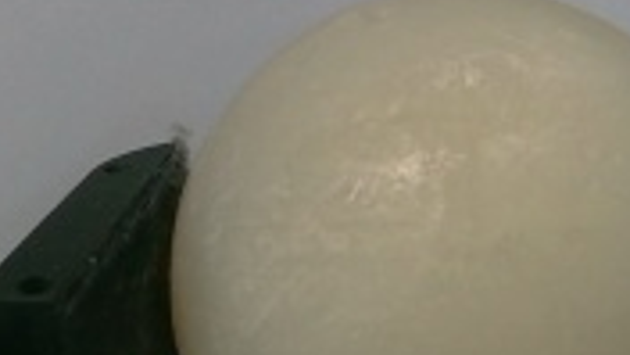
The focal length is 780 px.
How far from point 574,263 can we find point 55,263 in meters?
0.05

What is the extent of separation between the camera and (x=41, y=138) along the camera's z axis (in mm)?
197

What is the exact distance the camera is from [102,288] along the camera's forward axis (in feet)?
0.24

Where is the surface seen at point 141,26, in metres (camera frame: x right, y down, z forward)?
(-0.045, -0.040, 0.208)

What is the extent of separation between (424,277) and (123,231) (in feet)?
0.10

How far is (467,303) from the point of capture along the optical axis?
0.07 metres

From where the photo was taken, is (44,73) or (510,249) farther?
(44,73)

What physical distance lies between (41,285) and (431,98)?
40 mm

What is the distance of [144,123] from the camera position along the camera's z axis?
0.643 ft

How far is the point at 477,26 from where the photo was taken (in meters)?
0.08

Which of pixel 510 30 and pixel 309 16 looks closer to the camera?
pixel 510 30

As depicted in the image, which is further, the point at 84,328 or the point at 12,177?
the point at 12,177

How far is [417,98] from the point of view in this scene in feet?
0.25

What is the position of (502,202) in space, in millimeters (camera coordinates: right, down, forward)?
(18, 2, 72)

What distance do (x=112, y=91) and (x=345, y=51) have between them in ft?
0.43

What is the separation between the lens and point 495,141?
7.4cm

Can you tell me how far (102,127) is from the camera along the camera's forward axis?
7.75 inches

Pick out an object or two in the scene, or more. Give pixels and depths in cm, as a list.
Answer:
- ball (470,285): 7.1 cm
